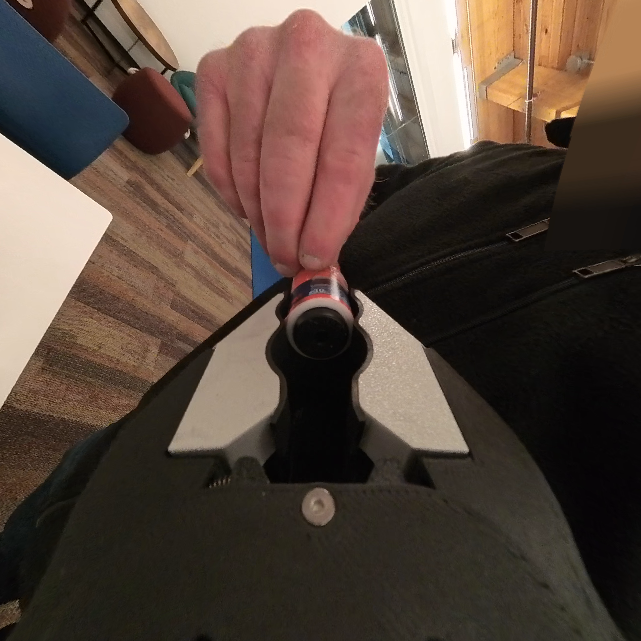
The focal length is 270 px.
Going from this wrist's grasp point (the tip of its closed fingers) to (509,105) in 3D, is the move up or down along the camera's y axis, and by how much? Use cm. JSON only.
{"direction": "up", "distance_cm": 222.8}

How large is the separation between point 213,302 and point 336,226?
210.1 centimetres

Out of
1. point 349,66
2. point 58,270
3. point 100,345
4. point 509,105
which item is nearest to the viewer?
point 349,66

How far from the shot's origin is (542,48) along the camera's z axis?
2624mm

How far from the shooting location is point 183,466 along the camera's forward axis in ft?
0.20

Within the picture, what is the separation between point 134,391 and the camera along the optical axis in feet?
4.08

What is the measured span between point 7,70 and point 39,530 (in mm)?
864

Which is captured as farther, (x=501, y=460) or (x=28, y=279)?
(x=28, y=279)

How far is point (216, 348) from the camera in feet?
0.31

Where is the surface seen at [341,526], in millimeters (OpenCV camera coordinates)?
(4, 36, 47)

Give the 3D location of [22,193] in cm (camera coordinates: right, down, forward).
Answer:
(-57.0, -24.3, 51.4)

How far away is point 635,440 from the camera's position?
0.13m

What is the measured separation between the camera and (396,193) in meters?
0.27

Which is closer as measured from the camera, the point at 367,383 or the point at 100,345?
the point at 367,383

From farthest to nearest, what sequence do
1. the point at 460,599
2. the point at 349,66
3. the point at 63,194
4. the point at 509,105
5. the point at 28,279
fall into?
the point at 509,105
the point at 63,194
the point at 28,279
the point at 349,66
the point at 460,599

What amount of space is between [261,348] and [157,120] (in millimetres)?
2655

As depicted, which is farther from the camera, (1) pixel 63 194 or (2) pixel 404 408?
(1) pixel 63 194

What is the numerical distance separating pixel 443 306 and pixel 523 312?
0.04 meters

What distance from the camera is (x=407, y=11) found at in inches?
103.15

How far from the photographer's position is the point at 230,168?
0.13m

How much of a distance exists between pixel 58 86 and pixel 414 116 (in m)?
3.85

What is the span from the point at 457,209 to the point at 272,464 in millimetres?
198

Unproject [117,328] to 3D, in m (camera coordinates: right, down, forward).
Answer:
(-0.985, 0.038, 1.306)

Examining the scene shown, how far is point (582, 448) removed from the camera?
0.457 ft

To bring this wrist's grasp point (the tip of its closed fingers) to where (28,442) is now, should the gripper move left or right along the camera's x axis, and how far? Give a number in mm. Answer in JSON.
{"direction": "left", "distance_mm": 950}

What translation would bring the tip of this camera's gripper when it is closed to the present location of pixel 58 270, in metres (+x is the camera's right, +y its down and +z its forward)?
(-0.492, -0.079, 0.353)

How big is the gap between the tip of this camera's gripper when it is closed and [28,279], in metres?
0.58
